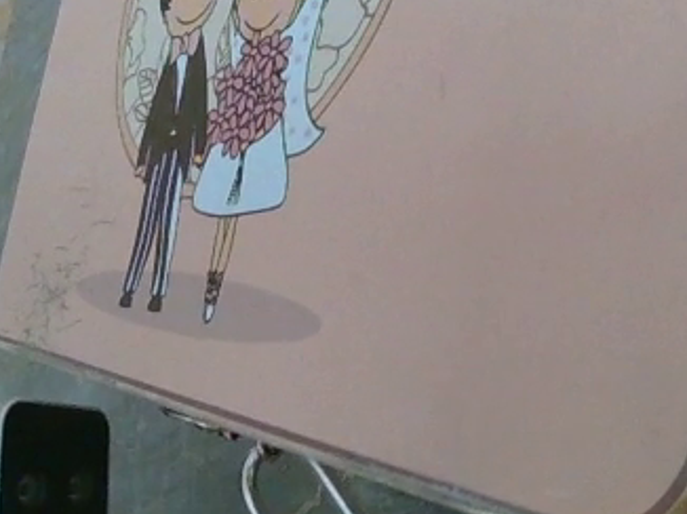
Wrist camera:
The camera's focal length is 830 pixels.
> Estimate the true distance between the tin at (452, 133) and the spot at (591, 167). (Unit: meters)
0.027 m
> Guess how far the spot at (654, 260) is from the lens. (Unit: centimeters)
9.8 cm
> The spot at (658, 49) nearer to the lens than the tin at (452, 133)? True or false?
true
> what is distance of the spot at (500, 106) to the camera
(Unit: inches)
4.8 in
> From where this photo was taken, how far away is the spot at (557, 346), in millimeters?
106 mm
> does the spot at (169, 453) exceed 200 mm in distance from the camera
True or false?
true
